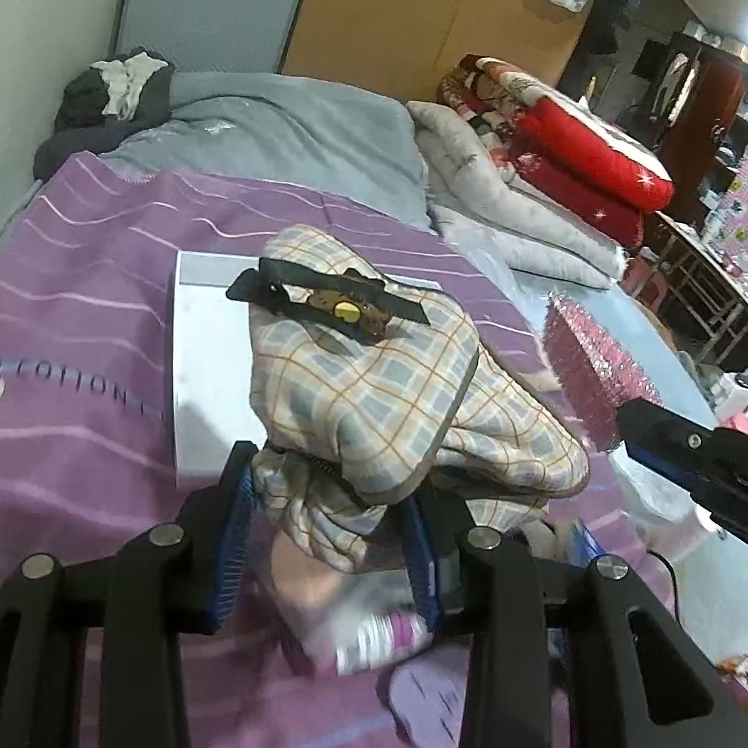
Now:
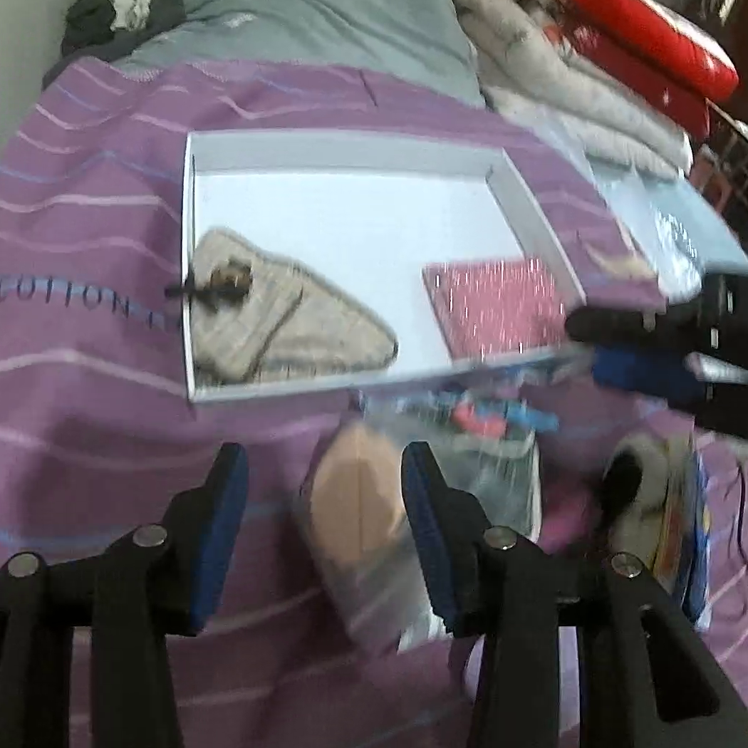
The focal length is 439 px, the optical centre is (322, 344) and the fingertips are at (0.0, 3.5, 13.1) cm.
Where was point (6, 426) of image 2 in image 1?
[24, 480]
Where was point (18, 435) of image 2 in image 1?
[34, 488]
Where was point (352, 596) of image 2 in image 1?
[306, 631]
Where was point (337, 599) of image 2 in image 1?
[295, 633]
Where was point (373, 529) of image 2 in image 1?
[320, 583]
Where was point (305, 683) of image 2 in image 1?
[272, 701]
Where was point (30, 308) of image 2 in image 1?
[46, 388]
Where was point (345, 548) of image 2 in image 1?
[299, 595]
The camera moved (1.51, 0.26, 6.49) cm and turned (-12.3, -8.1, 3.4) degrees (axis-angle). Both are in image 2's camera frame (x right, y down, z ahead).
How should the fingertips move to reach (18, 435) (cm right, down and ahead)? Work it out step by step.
Same point in image 1: (34, 488)
Lens distortion: significant, but it mostly cancels in the depth
With the camera's turn undone = (34, 488) rotated by (12.3, 8.1, -3.4) degrees = (132, 395)
Disparity in x = 132 - 18 = 114 px
Pixels from centre = 132 - 322 = -190 px
Depth = (focal length × move right - pixels from centre × move ahead) / disparity = (439 × 1.51 - (-190) × 6.49) / 114 = (662.89 - (-1233.1)) / 114 = 1895.99 / 114 = 16.6 cm
Right of the camera ≈ -14.3 cm
Down from the camera ≈ 4.3 cm
Offset = (right, down, depth) - fingertips = (-14.3, 4.3, 16.6) - (0.0, 3.5, 13.1) = (-14.3, 0.8, 3.5) cm
Between the fingers? no
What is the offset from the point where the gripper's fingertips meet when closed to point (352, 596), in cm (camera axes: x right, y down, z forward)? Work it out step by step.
Same point in image 1: (306, 631)
Lens distortion: too large to triangulate
Depth ≈ 13.8 cm
Right of the camera ≈ 1.0 cm
Down from the camera ≈ 9.0 cm
Offset = (right, down, depth) - fingertips = (1.0, 9.0, 13.8) - (0.0, 3.5, 13.1) = (1.0, 5.5, 0.7) cm
Between the fingers? no
